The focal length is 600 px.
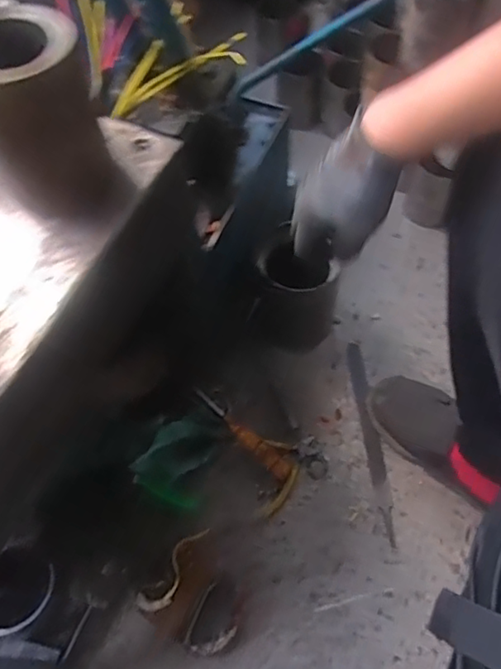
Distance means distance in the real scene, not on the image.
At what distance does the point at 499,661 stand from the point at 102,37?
69.3cm

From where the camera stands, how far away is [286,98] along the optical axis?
3.725 feet

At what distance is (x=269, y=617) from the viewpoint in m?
0.768

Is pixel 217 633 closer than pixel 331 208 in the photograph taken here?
No

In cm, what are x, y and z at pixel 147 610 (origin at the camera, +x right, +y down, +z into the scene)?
(-10.9, 30.3, 71.3)

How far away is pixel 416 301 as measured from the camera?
0.978 meters

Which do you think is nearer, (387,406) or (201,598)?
(201,598)

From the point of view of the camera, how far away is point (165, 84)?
26.67 inches

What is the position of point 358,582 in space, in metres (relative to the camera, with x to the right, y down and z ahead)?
(0.141, 0.312, 0.779)

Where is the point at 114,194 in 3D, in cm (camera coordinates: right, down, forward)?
(-11.7, -12.4, 53.1)

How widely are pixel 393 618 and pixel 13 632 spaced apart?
0.431 metres

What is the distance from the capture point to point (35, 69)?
1.347 feet

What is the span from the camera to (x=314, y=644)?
0.750m

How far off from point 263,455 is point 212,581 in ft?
0.552

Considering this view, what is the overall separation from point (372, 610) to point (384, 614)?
0.049 feet

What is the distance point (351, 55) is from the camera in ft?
3.570

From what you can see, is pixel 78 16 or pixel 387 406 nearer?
pixel 78 16

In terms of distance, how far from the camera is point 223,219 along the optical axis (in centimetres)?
76.8

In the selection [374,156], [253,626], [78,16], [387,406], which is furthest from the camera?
[387,406]

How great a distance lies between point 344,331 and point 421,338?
0.124 meters

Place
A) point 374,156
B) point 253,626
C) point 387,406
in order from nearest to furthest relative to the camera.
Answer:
1. point 374,156
2. point 253,626
3. point 387,406

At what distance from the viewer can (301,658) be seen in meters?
0.744

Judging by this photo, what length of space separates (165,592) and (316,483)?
236 mm
